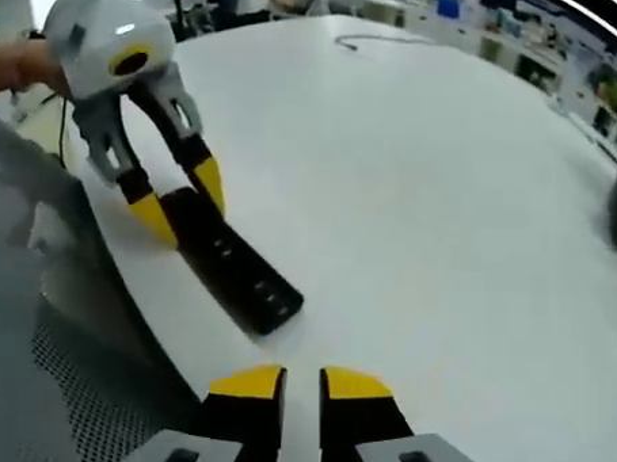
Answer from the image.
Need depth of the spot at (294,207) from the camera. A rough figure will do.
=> 24 centimeters
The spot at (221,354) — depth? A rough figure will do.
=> 16 centimeters
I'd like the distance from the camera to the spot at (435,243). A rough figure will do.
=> 23 centimeters
